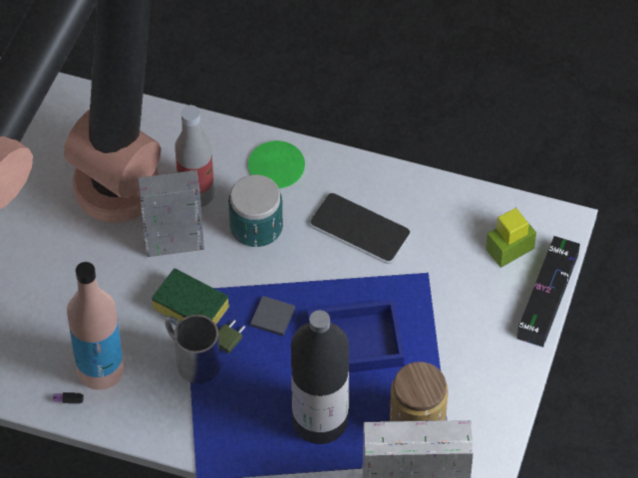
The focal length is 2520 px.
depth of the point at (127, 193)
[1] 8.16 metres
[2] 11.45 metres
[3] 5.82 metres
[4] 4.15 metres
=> [4] 4.15 metres
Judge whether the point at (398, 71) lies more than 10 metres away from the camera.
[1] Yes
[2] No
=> [2] No
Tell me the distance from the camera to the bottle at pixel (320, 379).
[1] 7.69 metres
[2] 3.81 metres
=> [2] 3.81 metres
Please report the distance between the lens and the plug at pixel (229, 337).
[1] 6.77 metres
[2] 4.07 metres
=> [2] 4.07 metres
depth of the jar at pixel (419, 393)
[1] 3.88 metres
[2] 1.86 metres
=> [1] 3.88 metres
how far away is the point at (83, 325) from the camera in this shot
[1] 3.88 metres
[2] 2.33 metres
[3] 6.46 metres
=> [1] 3.88 metres
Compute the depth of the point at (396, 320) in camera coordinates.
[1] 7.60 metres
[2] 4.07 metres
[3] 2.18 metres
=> [2] 4.07 metres
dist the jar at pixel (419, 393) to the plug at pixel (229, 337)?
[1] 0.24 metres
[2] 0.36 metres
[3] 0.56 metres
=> [2] 0.36 metres
